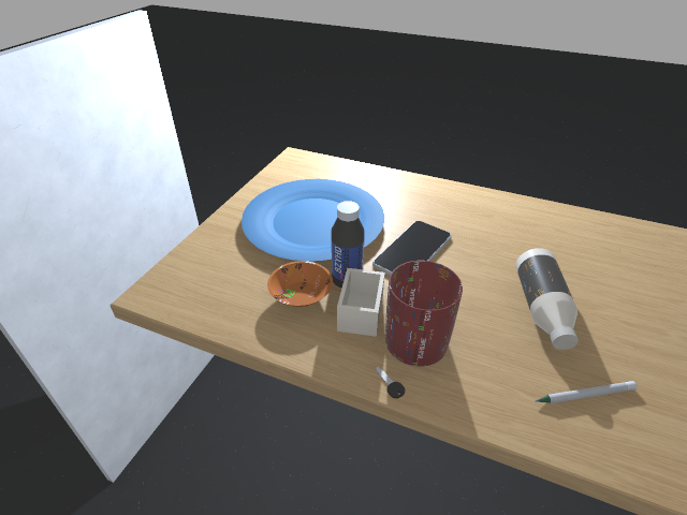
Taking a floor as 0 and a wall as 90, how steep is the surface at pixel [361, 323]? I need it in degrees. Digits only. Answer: 90
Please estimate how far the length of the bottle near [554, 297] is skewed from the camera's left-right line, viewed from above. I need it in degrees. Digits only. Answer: 86
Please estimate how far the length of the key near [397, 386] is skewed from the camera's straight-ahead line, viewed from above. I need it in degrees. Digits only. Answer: 33
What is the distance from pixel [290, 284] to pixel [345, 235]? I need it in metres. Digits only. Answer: 0.121
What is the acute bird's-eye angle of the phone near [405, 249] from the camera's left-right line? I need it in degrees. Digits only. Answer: 53
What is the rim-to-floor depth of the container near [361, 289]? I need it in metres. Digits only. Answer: 0.041
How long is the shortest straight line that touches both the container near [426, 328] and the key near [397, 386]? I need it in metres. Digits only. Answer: 0.027
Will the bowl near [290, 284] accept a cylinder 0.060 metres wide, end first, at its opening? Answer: Yes.
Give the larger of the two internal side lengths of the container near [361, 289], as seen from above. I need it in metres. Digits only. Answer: 0.068
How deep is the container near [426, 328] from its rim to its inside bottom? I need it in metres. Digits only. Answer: 0.095
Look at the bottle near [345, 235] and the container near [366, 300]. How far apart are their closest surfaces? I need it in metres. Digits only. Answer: 0.005
